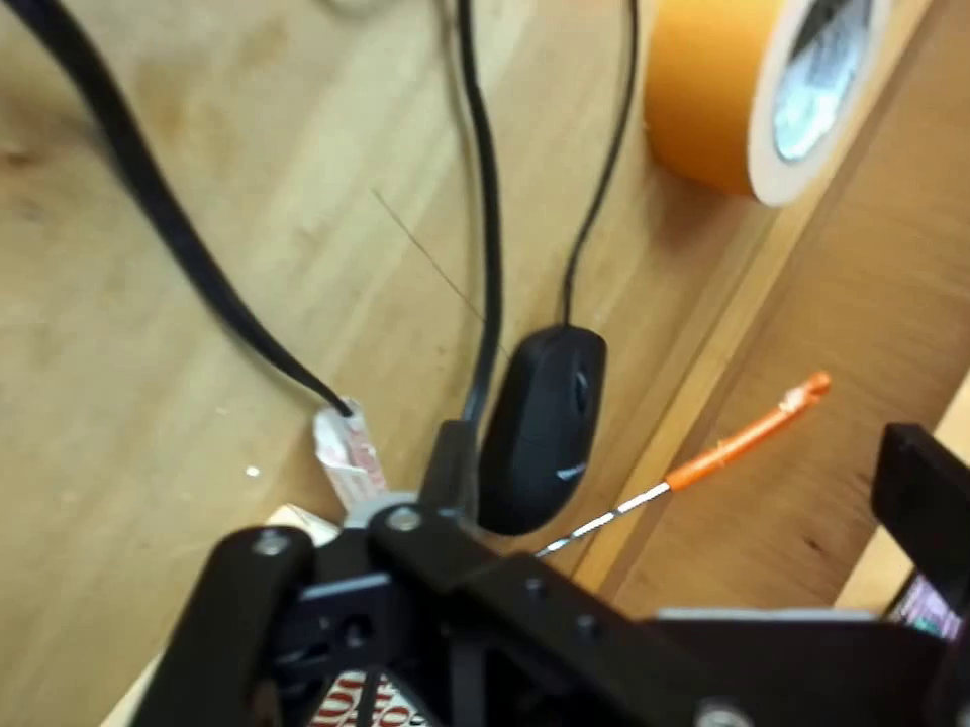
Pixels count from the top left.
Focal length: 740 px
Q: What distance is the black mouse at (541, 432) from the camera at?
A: Roughly 310 mm from the viewpoint.
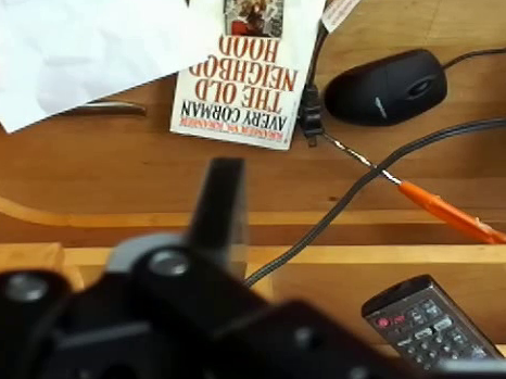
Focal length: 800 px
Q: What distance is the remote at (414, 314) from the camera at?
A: Roughly 478 mm from the viewpoint.
